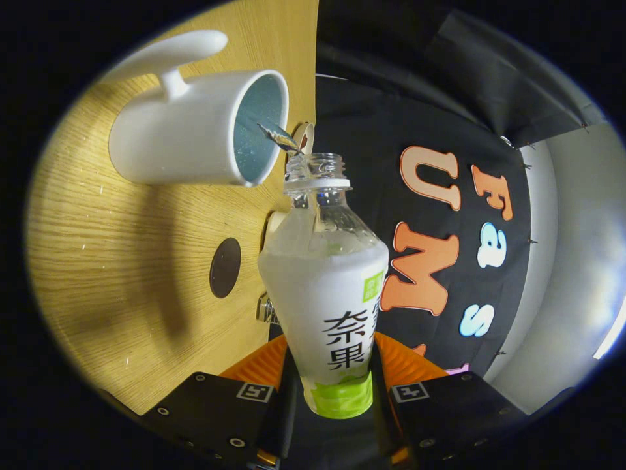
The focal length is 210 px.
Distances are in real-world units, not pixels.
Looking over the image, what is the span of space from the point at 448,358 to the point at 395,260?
58.9 cm

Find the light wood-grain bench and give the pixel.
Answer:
[128,261]

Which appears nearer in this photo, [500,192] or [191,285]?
[191,285]

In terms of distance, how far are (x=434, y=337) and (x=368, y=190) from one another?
675 millimetres

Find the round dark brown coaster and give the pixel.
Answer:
(225, 267)

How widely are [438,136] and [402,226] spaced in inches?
20.22

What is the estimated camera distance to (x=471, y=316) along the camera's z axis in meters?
0.635

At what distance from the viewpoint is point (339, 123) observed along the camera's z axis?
0.699 metres

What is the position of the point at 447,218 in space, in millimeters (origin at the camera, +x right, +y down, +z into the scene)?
(483, -75, 662)

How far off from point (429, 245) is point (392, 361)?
2.172 feet

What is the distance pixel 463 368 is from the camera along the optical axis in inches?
24.40

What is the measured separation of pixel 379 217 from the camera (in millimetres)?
661

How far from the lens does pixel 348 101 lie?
2.306 feet

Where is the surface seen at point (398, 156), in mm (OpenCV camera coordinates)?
(304, -331, 688)

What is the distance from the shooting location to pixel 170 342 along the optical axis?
168mm

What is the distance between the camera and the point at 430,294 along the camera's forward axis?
63.2 centimetres

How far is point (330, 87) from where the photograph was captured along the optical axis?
69.5cm

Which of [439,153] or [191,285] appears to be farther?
[439,153]

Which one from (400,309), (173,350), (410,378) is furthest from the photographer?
(400,309)
